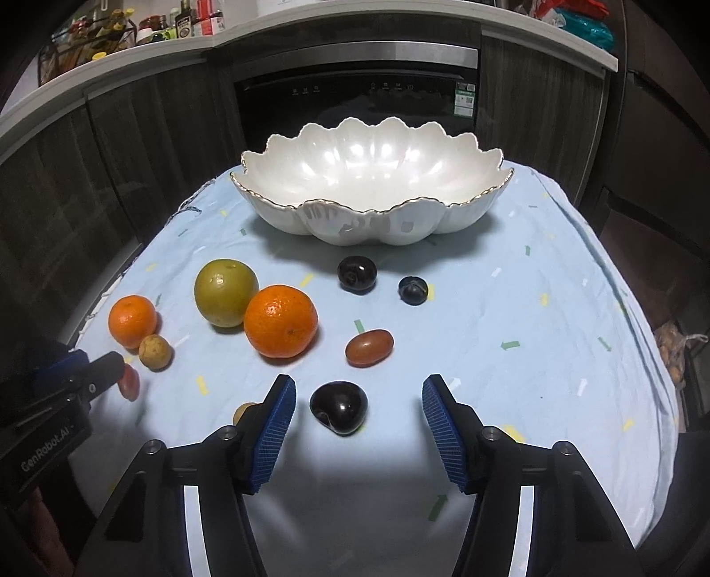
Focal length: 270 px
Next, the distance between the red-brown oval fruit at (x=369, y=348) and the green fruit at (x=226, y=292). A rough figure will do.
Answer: 94 mm
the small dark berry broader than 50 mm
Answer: Nope
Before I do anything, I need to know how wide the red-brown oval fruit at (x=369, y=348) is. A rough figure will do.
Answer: 19 mm
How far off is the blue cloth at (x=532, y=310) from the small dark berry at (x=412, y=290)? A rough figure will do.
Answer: 94 mm
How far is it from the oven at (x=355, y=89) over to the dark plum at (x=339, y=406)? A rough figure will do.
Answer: 623 mm
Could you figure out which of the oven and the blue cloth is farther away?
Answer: The oven
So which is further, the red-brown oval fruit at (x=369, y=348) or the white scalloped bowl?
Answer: The white scalloped bowl
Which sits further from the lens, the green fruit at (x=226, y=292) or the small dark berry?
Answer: The small dark berry
